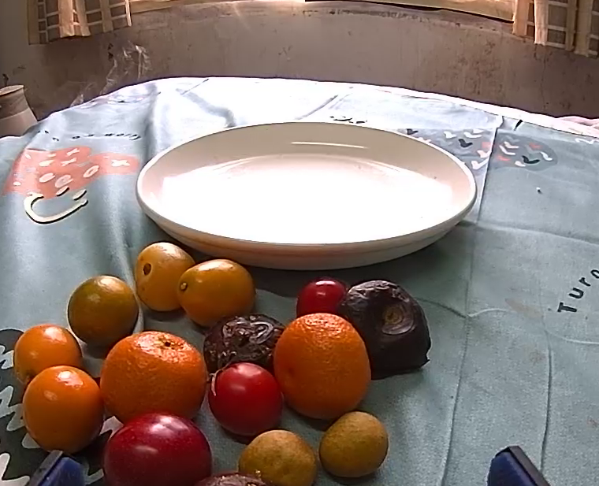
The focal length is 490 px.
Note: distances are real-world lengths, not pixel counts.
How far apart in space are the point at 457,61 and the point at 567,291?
980 millimetres

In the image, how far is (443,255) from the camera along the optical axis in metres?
0.311

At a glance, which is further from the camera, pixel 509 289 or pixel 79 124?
pixel 79 124

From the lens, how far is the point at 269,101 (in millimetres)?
675

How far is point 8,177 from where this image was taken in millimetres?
426

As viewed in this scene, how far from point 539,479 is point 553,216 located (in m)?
0.317

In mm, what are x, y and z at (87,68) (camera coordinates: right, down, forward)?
(-647, -566, 1345)

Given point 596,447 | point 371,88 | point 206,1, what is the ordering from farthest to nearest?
point 206,1
point 371,88
point 596,447

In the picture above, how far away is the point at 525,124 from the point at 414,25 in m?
0.602

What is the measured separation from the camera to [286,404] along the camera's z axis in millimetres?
205

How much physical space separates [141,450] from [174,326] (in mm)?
107

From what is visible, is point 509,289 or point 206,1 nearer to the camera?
point 509,289

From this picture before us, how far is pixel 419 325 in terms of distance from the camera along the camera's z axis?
223 millimetres

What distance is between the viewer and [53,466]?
0.088m

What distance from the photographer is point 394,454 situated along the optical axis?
0.590ft

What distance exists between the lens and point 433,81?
1.137 metres

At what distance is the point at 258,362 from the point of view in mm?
212

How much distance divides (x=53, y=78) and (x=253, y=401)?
1560mm

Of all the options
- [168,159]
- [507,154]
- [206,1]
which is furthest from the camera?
[206,1]

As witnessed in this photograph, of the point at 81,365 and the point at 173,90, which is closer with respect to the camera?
the point at 81,365

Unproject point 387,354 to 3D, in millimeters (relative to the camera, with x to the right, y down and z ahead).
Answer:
(41, 51, 215)

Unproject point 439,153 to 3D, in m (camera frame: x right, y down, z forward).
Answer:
(0.121, -0.080, 0.408)

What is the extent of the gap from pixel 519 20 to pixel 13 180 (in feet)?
3.321
